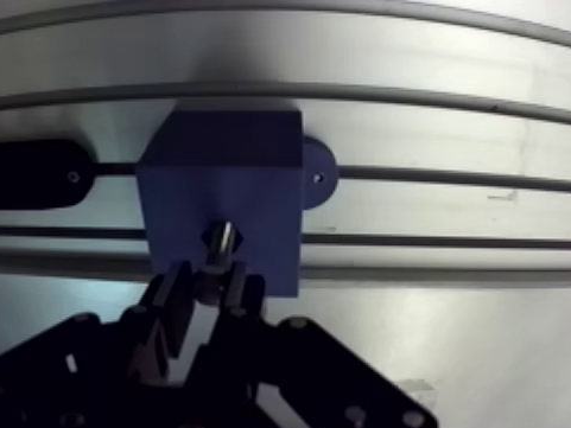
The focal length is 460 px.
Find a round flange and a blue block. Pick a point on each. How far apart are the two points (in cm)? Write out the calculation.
Round flange: pixel (319, 167), depth ≈ 25.8 cm
Blue block: pixel (220, 163), depth ≈ 19.5 cm
Difference across the image ≈ 4.8 cm
Depth difference = 25.8 - 19.5 = 6.3 cm
Distance = √(difference across the image² + depth difference²) = √(4.8² + 6.3²) = 7.9 cm
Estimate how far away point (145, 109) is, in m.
0.246
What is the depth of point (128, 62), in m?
0.228
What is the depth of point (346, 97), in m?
0.246
